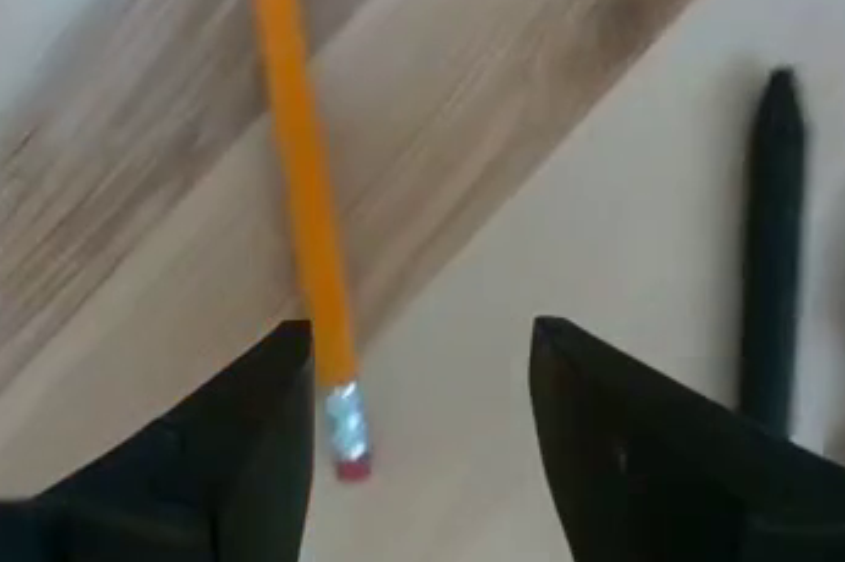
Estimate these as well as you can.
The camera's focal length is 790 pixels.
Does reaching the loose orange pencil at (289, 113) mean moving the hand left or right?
Pretty sure it's left.
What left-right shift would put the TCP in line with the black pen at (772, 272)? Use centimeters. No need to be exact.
It comes to 7 cm right.
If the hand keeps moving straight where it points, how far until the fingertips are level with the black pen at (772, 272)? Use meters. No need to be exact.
0.04 m from the fingertips.
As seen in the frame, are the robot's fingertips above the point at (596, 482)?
Yes.
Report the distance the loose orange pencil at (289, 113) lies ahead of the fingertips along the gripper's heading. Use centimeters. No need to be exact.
4 cm from the fingertips.
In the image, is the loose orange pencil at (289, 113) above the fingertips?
Yes.
